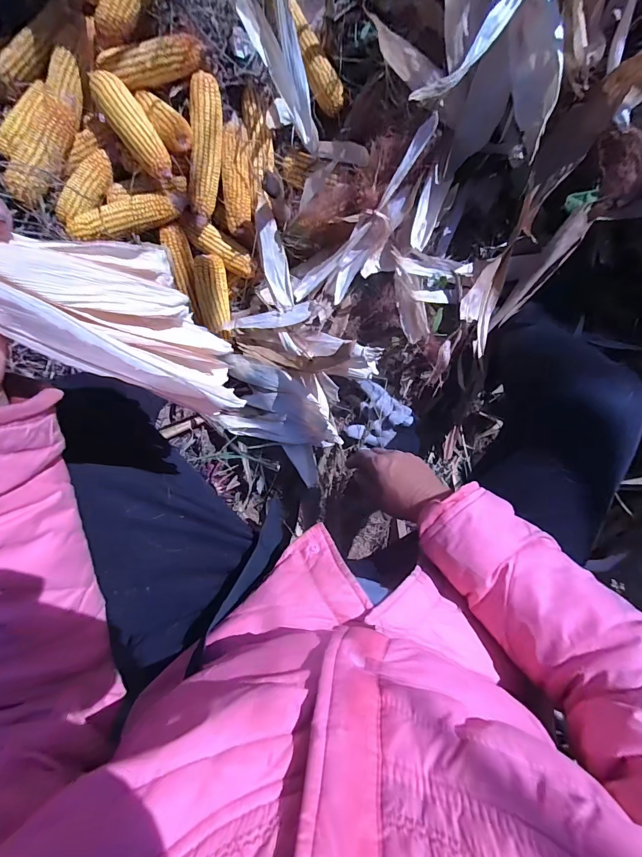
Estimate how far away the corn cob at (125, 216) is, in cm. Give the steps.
Opposite edges: (65, 227), (184, 204)
Physical size ≈ 19.9 cm
Apparent size = √((184 - 65)² + (227 - 204)²) = 121 px
Focal length ≈ 390 px
Distance from the camera = focal length × physical size / apparent size = 390 × 19.9 / 121 = 64.1 cm
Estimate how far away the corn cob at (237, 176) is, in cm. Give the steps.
Opposite edges: (232, 119), (240, 229)
Physical size ≈ 18.6 cm
Apparent size = √((240 - 232)² + (229 - 119)²) = 110 px
Distance from the camera = focal length × physical size / apparent size = 390 × 18.6 / 110 = 65.9 cm
